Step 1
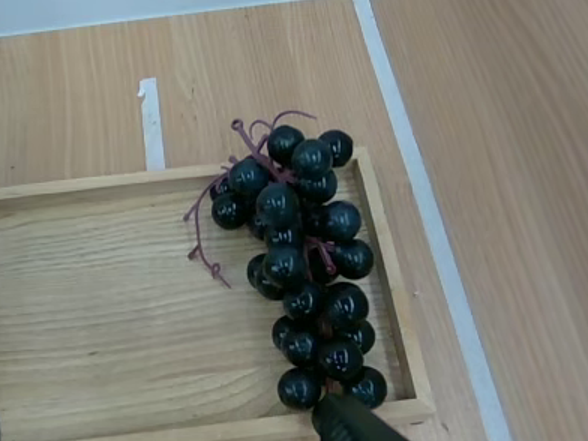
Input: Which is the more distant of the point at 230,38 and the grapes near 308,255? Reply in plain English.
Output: My answer is the point at 230,38.
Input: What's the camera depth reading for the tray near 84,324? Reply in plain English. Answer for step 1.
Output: The tray near 84,324 sits about 31.1 centimeters away.
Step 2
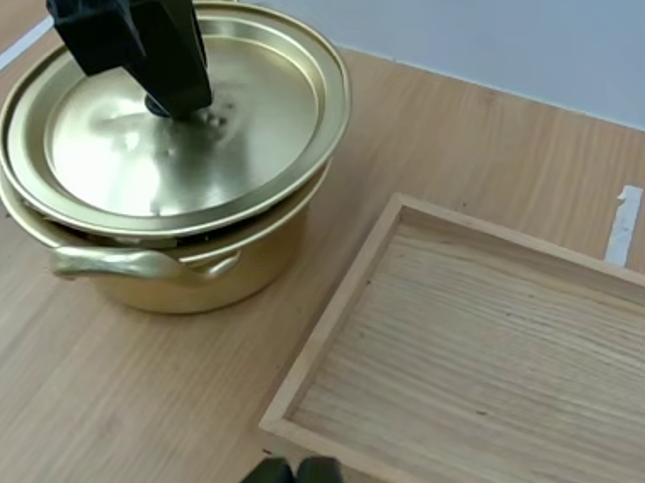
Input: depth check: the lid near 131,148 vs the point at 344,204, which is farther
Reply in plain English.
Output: The point at 344,204, it's more distant.
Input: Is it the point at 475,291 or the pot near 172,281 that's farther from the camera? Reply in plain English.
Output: That's the point at 475,291.
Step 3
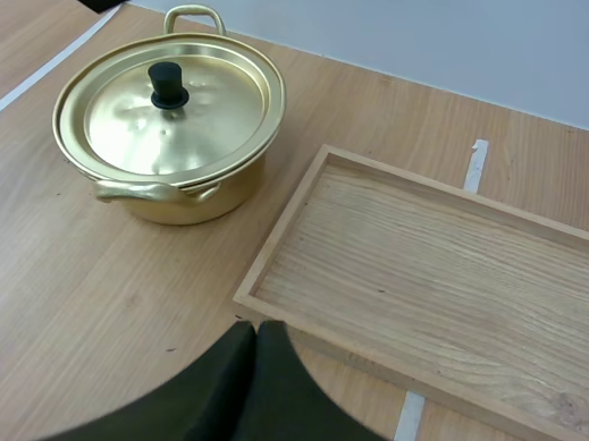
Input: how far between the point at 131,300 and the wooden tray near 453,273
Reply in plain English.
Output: Best guess: 23.5 centimeters.
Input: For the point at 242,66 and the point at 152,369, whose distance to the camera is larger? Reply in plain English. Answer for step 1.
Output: Probably the point at 242,66.
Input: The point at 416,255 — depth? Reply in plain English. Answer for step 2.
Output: About 36.6 centimeters from the camera.
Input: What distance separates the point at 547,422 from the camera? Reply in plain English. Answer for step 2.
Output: Maybe 29.8 centimeters.
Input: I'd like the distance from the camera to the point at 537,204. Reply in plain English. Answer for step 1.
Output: About 37.9 centimeters.
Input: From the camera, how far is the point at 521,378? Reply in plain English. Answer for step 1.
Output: Around 32.6 centimeters.
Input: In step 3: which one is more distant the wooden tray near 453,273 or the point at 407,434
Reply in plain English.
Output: The wooden tray near 453,273 lies farther out.
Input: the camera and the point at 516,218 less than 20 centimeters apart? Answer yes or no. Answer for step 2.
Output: No.
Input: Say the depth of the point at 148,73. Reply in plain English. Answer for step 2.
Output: 29.0 centimeters from the camera.
